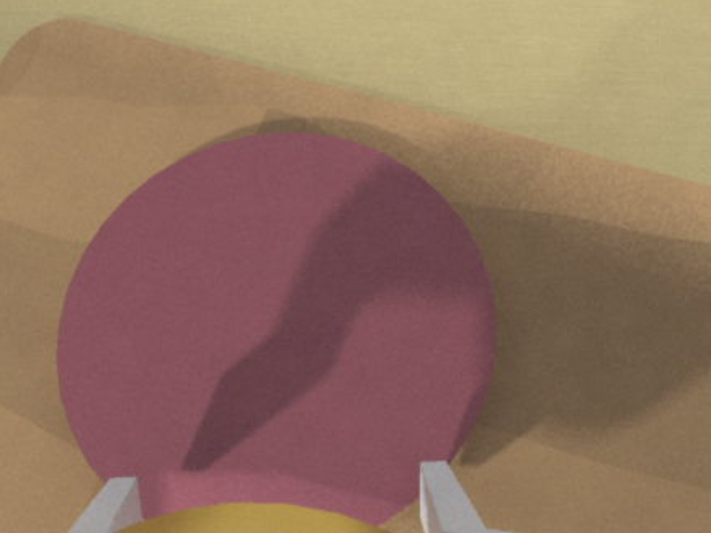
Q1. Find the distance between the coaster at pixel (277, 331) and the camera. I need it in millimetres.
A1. roughly 149mm

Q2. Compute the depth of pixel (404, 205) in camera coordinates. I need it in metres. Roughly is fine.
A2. roughly 0.16m

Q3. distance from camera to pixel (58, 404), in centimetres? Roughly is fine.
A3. roughly 15cm

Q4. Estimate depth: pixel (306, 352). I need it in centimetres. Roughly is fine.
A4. roughly 15cm

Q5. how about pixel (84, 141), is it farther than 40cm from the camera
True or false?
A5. false

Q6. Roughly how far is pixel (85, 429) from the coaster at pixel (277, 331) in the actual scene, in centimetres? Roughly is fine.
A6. roughly 5cm

